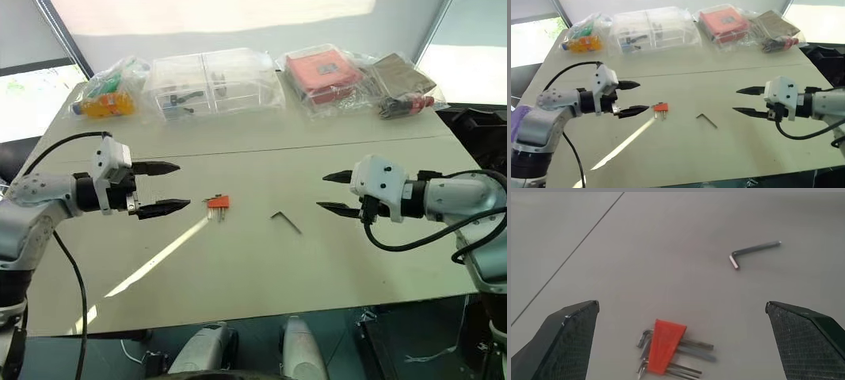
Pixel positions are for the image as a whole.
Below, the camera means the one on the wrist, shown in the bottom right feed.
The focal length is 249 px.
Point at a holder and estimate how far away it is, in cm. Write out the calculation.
Pixel: (667, 347)
Endpoints: (659, 374), (671, 322)
Size in pixels = √((671 - 659)² + (374 - 322)²) = 53 px
Actual size ≈ 4.8 cm
Depth = focal length × actual size / size in pixels = 249 × 4.8 / 53 = 22.6 cm
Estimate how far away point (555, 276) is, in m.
0.289
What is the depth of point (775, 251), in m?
0.286
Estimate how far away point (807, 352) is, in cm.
7.5
